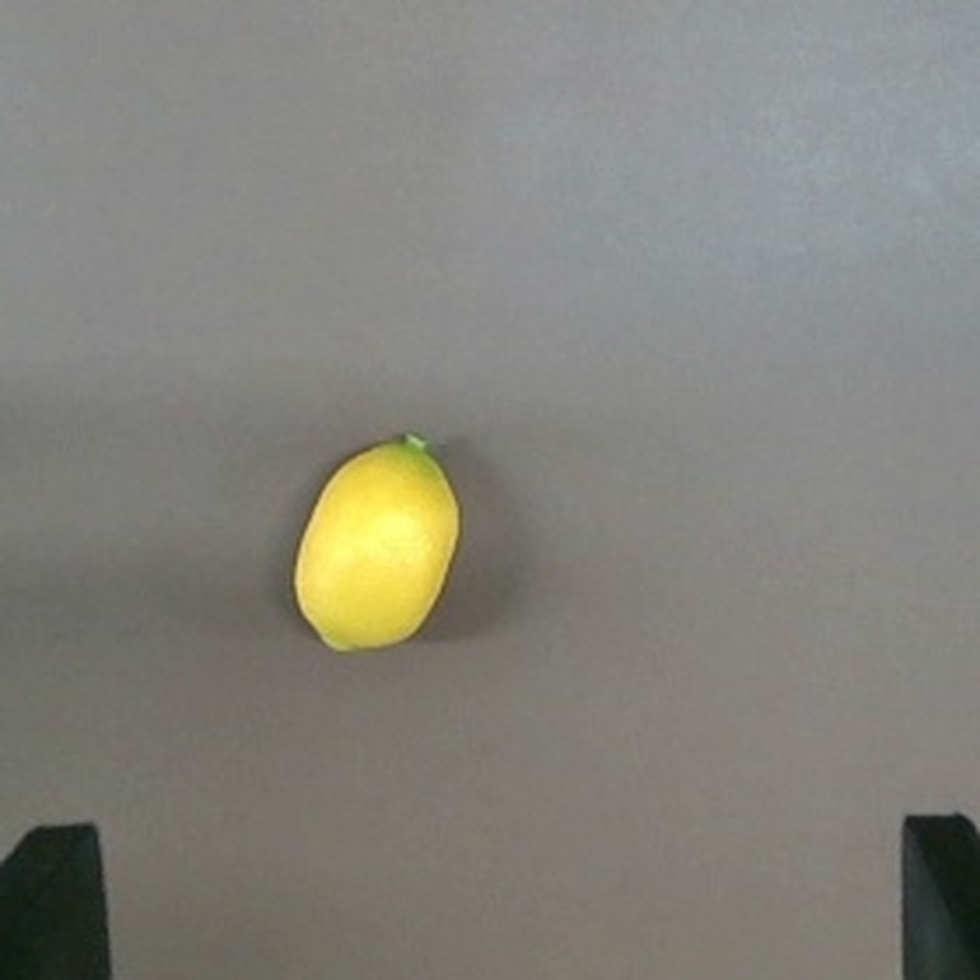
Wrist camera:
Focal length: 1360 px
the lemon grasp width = 2.4 inches
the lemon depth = 21.3 inches
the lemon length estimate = 3.6 inches
